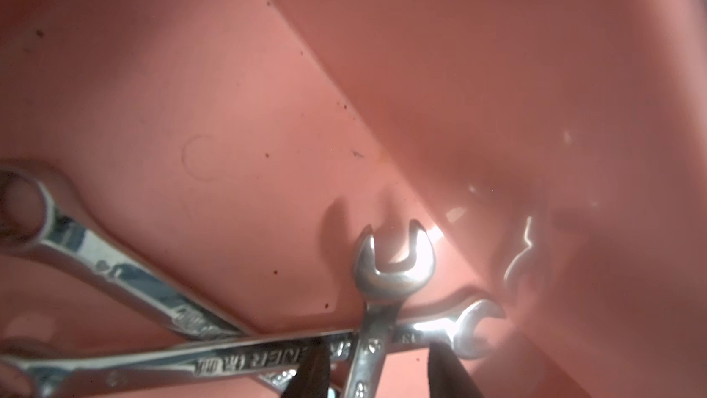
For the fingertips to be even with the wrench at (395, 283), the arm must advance 0.5 inches.
